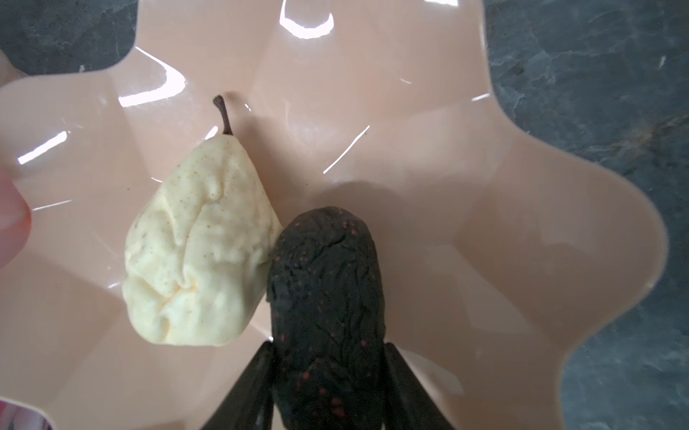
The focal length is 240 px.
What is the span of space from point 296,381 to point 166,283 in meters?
0.059

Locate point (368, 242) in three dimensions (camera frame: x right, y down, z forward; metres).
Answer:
(0.014, 0.010, 0.092)

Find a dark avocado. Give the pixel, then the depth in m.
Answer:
(324, 279), 0.081 m

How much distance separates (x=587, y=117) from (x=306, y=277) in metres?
0.170

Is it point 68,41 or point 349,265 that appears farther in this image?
point 68,41

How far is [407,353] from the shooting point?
131mm

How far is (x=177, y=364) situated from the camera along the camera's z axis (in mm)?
141

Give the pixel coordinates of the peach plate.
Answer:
[485,242]

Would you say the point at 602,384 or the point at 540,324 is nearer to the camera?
the point at 540,324

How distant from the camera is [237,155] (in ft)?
0.365

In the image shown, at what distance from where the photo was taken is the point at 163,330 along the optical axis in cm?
9.2

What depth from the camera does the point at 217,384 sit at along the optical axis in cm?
14.5

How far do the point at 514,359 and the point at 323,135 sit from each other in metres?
0.121

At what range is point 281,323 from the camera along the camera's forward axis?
80mm

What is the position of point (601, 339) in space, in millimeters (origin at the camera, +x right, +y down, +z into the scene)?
(141, 61, 126)

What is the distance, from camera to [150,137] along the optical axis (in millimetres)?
141

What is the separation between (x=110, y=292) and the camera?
0.435 feet

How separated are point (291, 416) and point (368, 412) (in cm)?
2.3

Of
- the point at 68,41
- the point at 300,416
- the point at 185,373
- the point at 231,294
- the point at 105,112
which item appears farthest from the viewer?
the point at 68,41
